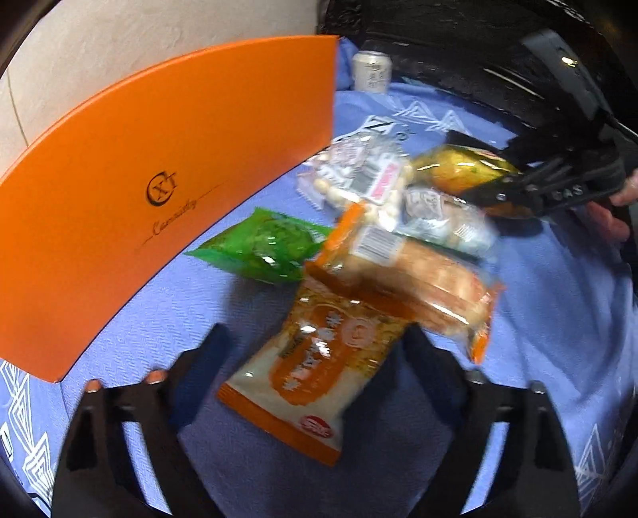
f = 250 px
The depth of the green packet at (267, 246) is 4 in.
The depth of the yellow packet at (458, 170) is 6 in.
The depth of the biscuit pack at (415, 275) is 4 in.
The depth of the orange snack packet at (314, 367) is 4 in.
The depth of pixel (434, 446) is 3 in.
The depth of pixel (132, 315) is 5 in.
